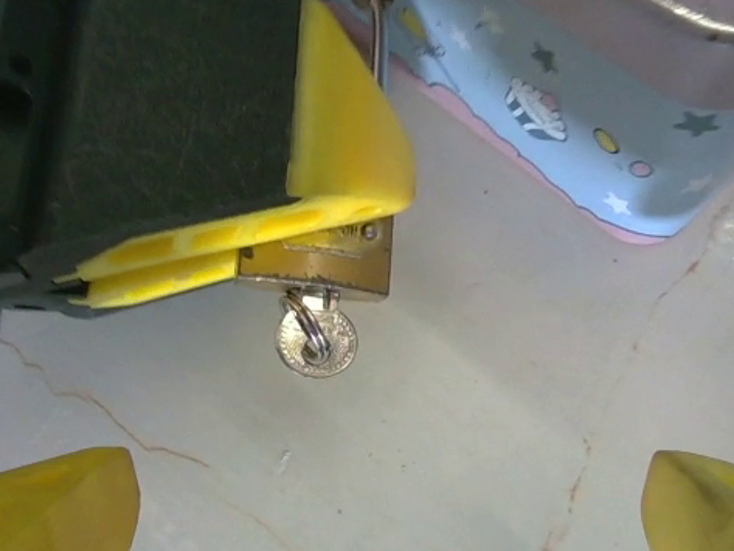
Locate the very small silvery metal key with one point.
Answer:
(315, 343)

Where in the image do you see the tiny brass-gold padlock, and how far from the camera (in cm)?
(315, 266), 11.4 cm

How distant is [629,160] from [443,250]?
0.052 meters

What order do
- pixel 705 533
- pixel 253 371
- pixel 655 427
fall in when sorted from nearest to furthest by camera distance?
1. pixel 705 533
2. pixel 655 427
3. pixel 253 371

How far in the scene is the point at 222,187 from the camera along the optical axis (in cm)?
8.4

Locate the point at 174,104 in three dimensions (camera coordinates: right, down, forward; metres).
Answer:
(-0.026, -0.023, 0.084)

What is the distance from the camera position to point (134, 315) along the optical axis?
165 millimetres

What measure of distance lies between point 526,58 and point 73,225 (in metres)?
0.084

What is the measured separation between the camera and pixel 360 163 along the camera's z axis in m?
0.100

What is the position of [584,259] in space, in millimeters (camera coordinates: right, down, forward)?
(52, -4, 144)

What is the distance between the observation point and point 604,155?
0.388ft

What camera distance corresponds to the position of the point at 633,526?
0.123 meters

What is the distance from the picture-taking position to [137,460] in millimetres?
151

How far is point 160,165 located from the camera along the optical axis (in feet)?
0.266

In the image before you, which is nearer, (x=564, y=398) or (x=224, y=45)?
(x=224, y=45)

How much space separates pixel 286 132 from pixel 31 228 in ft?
0.118

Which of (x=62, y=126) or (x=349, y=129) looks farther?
(x=349, y=129)

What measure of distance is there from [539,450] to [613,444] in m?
0.016

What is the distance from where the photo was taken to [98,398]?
15.9cm
